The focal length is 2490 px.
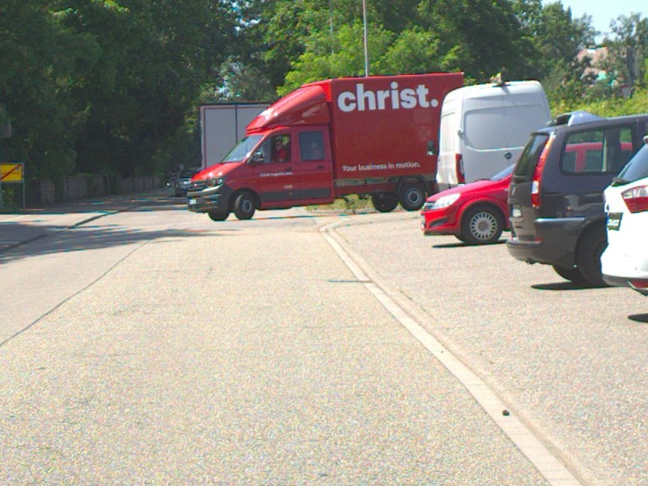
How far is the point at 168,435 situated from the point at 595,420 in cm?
231

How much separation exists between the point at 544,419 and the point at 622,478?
98.4 inches

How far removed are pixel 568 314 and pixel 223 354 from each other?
4067 millimetres

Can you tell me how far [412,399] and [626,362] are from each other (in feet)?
6.93

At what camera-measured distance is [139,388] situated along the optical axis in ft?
52.0

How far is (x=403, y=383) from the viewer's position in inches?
627

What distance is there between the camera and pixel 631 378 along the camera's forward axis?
50.5 feet

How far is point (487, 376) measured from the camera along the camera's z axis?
1635 centimetres

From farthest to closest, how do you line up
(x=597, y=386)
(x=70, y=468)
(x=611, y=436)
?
(x=597, y=386)
(x=611, y=436)
(x=70, y=468)

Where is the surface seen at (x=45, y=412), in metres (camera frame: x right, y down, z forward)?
(-1.63, 0.99, 14.55)

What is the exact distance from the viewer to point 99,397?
1546 centimetres

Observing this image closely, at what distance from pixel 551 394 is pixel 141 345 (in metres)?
5.51

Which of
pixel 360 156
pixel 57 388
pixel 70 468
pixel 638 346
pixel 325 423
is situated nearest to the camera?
pixel 70 468

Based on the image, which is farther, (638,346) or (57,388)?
(638,346)

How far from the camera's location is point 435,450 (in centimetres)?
1246

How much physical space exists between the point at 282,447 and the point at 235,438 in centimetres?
53

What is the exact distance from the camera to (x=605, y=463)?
11.7m

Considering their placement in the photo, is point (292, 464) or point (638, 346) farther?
point (638, 346)

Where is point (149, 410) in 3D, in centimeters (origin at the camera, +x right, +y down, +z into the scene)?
(-102, 97, 1459)

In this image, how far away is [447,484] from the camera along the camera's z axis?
443 inches

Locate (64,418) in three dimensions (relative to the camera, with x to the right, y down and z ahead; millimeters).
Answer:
(-1482, 993, 14207)

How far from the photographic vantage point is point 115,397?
15.4 meters

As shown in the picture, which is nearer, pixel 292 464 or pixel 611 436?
pixel 292 464
